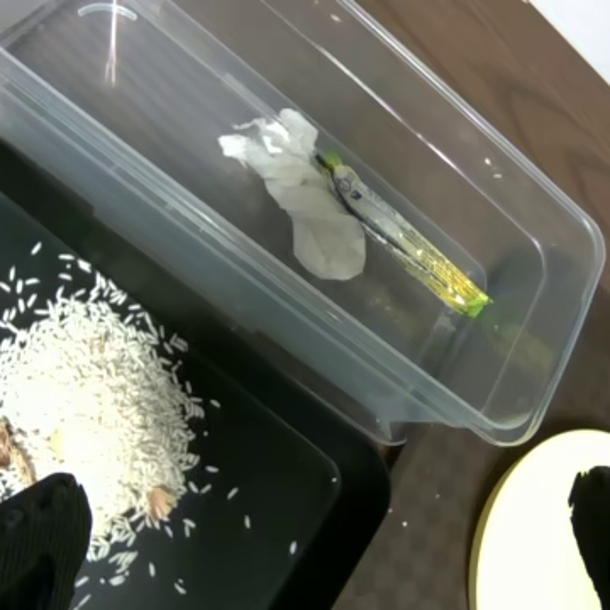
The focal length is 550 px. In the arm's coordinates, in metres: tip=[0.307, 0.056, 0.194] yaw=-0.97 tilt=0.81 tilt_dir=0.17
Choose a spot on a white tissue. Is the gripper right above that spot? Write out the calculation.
White tissue: at (275, 149)
Where the gripper would land: (159, 467)
Gap right in the picture ~ 0.042 m
Gap up in the picture ~ 0.167 m
Picture right, in the arm's axes = (cos(yaw), sin(yaw)) = (cos(-0.97), sin(-0.97)) = (0.565, -0.825)
Picture up, in the arm's axes = (-sin(yaw), cos(yaw)) = (0.825, 0.565)
Move = gap right * picture right + gap up * picture up = 0.042 * (0.565, -0.825) + 0.167 * (0.825, 0.565) = (0.162, 0.060) m
New position = tip + move = (0.307, 0.056) + (0.162, 0.060) = (0.469, 0.116) m
Distance to move = sqrt(0.162**2 + 0.060**2) = 0.173 m
Lined up (within 0.02 m)? 0.173 >= 0.02, so no
